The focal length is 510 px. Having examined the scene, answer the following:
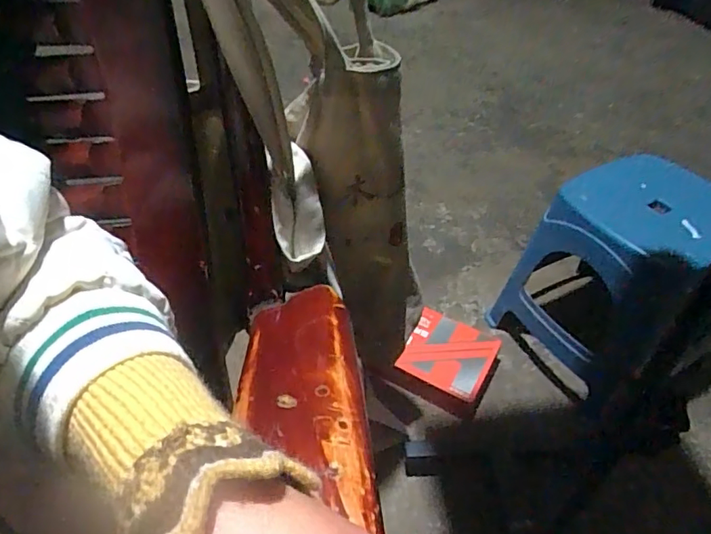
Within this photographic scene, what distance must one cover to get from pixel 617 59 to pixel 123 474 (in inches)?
83.33

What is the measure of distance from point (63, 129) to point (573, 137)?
1.479m

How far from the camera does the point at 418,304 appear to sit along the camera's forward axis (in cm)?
73.4

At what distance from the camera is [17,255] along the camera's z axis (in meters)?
0.217

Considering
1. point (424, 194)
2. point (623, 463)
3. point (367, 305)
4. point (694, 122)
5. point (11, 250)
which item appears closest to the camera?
point (11, 250)

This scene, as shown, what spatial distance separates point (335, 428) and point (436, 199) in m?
1.113

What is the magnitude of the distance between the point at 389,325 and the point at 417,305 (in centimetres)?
7.7

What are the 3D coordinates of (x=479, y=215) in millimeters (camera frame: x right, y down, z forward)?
(314, -131, 1301)

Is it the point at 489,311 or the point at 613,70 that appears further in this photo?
the point at 613,70

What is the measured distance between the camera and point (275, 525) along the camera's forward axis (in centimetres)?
16.6

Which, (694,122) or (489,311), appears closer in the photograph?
(489,311)

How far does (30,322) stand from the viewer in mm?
221

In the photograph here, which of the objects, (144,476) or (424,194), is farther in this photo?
(424,194)

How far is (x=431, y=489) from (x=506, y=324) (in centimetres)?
37.5

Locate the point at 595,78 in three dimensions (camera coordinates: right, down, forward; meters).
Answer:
(0.844, -0.661, 1.808)

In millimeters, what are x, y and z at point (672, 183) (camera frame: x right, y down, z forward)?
(499, -132, 811)

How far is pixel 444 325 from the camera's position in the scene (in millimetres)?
967

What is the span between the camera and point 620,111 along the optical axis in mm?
1644

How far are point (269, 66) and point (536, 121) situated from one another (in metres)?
1.461

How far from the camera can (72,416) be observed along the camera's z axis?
20.1 centimetres

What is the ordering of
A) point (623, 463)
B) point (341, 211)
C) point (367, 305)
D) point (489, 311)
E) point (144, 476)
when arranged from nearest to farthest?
point (144, 476) → point (341, 211) → point (367, 305) → point (623, 463) → point (489, 311)

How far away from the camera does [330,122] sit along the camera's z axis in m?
0.464

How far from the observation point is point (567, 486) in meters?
0.742
